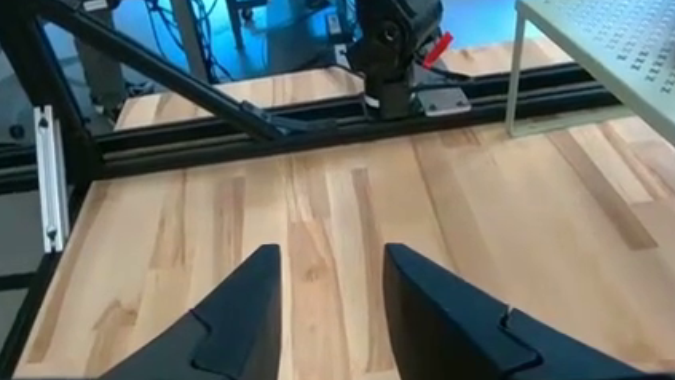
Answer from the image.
distance from pixel (607, 82) to pixel (152, 136) (inches) = 18.8
pixel (136, 245) / pixel (666, 109) distance (inches) = 17.6
distant one of pixel (136, 245), pixel (562, 112) = pixel (562, 112)
